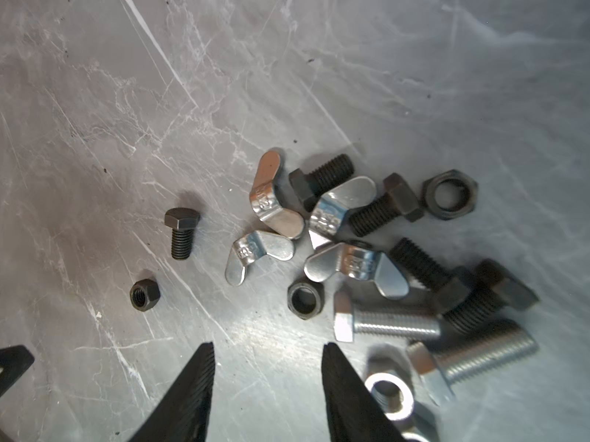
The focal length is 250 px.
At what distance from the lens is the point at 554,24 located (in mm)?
121

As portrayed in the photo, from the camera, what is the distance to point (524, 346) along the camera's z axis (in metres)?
0.121

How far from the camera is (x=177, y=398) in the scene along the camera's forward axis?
0.065 meters

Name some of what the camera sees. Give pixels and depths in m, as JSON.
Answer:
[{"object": "grey table", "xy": [74, 133], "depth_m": 0.216}, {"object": "silver nut", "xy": [387, 394], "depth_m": 0.144}]

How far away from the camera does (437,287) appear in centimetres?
12.6

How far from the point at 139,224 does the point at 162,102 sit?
9.5 centimetres

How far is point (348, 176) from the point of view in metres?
0.141

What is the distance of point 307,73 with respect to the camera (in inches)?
5.99

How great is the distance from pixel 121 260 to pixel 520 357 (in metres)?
0.268

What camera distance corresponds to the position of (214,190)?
175 mm

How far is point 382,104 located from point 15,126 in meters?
0.379

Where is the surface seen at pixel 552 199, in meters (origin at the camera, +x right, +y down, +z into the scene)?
(0.115, -0.009, 0.126)

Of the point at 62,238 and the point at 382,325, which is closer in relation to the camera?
the point at 382,325

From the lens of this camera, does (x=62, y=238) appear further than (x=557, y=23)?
Yes

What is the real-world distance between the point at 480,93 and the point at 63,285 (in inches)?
14.41

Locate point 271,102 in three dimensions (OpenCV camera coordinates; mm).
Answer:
(-16, -72, 159)

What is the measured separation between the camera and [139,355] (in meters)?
0.207

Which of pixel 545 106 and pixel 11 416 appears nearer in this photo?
pixel 545 106
